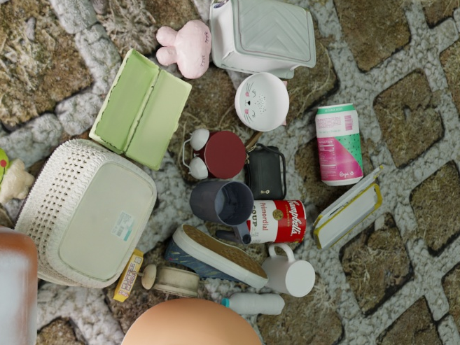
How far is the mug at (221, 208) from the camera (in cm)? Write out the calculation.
Edges: (189, 204), (253, 204)
Real size ≈ 12.1 cm
Size in pixels = 253 - 189 = 64 px
Focal length ≈ 640 px
Distance from the camera = focal length * real size / size in pixels = 640 * 12.1 / 64 = 121.0 cm
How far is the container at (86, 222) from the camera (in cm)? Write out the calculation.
Edges: (116, 153), (50, 282)
Real size ≈ 23.9 cm
Size in pixels = sqrt((116 - 50)^2 + (282 - 153)^2) = 145 px
Distance from the camera = focal length * real size / size in pixels = 640 * 23.9 / 145 = 105.5 cm
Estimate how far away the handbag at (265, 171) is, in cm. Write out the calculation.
Edges: (264, 144), (264, 200)
Real size ≈ 11.1 cm
Size in pixels = 200 - 144 = 56 px
Distance from the camera = focal length * real size / size in pixels = 640 * 11.1 / 56 = 126.9 cm
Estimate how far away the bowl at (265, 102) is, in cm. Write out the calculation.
Edges: (261, 72), (261, 131)
Real size ≈ 11.6 cm
Size in pixels = 131 - 72 = 59 px
Distance from the camera = focal length * real size / size in pixels = 640 * 11.6 / 59 = 125.8 cm
